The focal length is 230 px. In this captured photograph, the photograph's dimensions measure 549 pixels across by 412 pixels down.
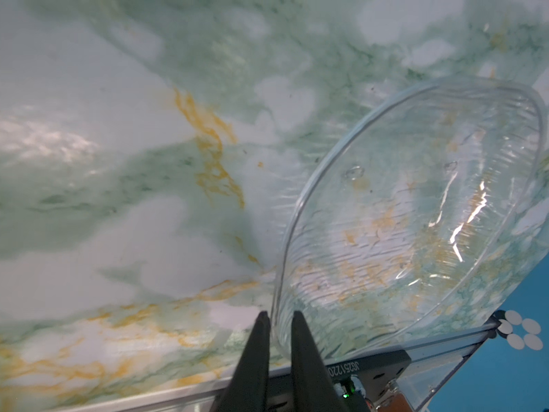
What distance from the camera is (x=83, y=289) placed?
84mm

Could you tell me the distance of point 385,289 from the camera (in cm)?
16.5

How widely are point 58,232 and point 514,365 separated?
0.515 meters

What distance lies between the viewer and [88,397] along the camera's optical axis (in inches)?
4.43

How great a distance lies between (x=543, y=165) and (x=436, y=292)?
11.9cm

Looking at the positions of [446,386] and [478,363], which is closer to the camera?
[478,363]

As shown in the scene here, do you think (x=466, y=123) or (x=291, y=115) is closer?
(x=291, y=115)

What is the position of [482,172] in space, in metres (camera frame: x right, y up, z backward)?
(0.127, 0.019, -0.136)

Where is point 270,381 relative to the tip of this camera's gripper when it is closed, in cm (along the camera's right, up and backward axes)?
(-0.4, -6.6, -6.7)

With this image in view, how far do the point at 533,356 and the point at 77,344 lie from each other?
0.495m

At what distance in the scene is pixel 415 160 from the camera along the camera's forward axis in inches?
4.34

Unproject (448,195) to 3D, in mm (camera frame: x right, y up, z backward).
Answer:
(104, 6, -135)

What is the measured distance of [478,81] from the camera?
0.326 ft

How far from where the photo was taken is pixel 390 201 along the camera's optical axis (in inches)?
4.68

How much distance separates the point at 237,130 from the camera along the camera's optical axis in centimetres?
7.4

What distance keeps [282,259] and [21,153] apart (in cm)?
9.3

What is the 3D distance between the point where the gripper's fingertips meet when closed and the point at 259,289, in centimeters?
2.3

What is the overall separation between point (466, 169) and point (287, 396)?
18.0cm

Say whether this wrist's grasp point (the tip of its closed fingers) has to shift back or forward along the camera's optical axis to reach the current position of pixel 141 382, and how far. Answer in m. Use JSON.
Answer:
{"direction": "forward", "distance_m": 0.023}

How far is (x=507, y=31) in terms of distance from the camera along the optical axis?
91 millimetres

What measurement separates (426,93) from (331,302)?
11.7cm

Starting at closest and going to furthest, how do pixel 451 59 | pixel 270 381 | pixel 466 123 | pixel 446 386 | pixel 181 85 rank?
pixel 181 85 → pixel 451 59 → pixel 466 123 → pixel 270 381 → pixel 446 386

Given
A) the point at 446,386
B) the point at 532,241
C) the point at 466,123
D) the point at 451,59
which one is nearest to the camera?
the point at 451,59

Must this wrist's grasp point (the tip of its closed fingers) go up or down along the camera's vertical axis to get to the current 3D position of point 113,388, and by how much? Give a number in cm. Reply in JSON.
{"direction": "down", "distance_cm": 3.5}

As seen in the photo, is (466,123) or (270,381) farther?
(270,381)

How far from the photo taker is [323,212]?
105 mm

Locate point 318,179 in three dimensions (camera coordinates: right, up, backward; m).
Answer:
(0.019, 0.011, -0.095)
